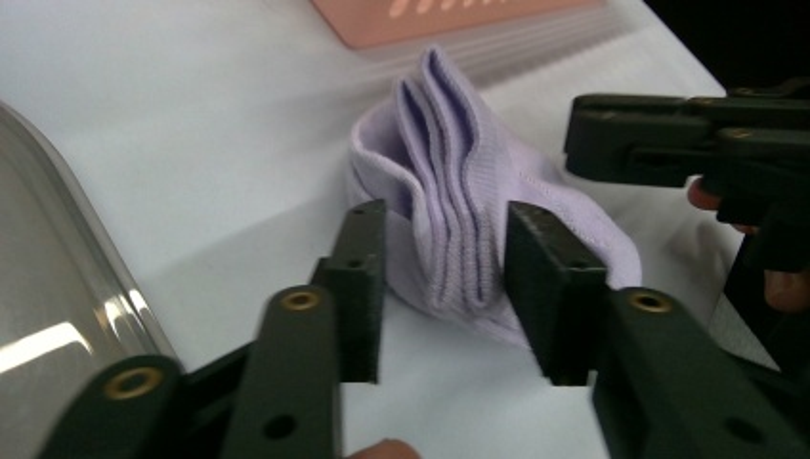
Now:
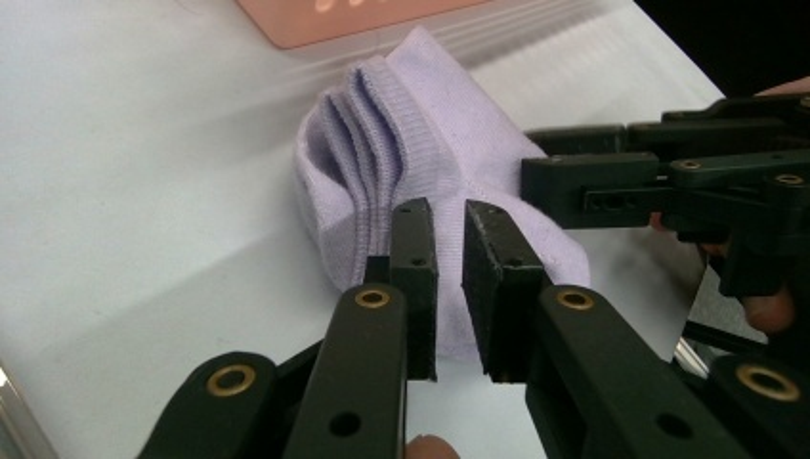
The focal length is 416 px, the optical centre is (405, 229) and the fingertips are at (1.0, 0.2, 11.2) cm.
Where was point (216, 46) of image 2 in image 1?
[295, 43]
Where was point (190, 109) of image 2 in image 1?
[272, 97]
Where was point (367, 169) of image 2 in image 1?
[437, 147]
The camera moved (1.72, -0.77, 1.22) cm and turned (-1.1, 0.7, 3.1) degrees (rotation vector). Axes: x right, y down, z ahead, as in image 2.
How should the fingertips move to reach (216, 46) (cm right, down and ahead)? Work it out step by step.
Same point in image 1: (295, 43)
Lens distortion: small
Corrected for the turn = (295, 43) rotated by (1.1, -0.7, -3.1) degrees = (278, 39)
Disparity in x = 278 − 216 = 62 px
Pixels from centre = 278 − 405 = -127 px
Depth = (focal length × move right − pixels from centre × move ahead) / disparity = (416 × 1.72 − (-127) × 1.22) / 62 = (715.52 − (-154.94)) / 62 = 870.46 / 62 = 14.0 cm
Right of the camera = (x − centre x) × depth / focal length = (216 − 405) × 14.0 / 416 = -6.4 cm
Down from the camera = (y − centre y) × depth / focal length = (46 − 229) × 14.0 / 416 = -6.2 cm
From the fingertips = (right, down, depth) − fingertips = (-6.4, -6.2, 14.0) − (1.0, 0.2, 11.2) = (-7.4, -6.4, 2.8) cm
Would closing now pinch that exact spot? no
